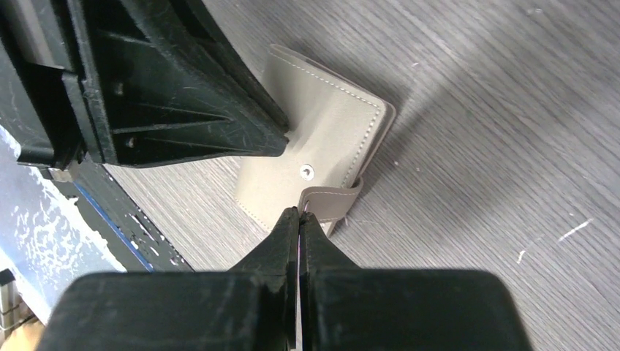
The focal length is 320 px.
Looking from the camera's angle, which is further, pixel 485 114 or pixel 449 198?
pixel 449 198

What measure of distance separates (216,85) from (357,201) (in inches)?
4.30

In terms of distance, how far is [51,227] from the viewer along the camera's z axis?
1.439 ft

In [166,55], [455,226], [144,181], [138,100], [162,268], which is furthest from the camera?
[162,268]

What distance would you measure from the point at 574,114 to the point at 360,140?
88mm

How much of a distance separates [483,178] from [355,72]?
8.3 cm

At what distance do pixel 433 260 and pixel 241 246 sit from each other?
0.491 ft

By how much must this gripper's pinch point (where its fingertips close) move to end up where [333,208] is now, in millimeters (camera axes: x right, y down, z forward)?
(17, -3, 15)

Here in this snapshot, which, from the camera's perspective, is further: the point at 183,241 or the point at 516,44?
the point at 183,241

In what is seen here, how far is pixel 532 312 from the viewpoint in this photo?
16.6 cm

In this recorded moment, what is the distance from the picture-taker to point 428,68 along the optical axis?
148 millimetres

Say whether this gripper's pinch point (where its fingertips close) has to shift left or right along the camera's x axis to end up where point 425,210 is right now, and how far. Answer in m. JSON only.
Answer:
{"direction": "right", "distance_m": 0.069}

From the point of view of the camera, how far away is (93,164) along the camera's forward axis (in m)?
0.329

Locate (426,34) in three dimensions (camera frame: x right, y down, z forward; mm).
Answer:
(55, -66, 143)

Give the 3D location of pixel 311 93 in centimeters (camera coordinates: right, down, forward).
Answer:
(0.2, -4.3, 15.9)

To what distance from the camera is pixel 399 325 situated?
0.031 meters

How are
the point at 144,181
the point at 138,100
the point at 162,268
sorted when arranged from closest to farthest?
the point at 138,100
the point at 144,181
the point at 162,268

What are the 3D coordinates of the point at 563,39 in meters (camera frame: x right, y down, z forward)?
(0.100, -0.055, 0.122)

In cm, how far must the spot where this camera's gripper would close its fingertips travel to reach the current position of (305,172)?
3.3

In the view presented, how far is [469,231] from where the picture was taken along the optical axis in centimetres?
16.6

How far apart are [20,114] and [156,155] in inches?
2.00

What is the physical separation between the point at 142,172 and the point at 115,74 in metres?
0.202

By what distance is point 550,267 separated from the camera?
15.4 centimetres

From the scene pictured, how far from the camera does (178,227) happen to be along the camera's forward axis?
296mm

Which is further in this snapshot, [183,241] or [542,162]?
[183,241]

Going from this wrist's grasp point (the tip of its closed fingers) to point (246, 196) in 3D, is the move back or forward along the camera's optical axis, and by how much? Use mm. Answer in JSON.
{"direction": "forward", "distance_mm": 58}

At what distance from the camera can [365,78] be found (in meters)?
0.164
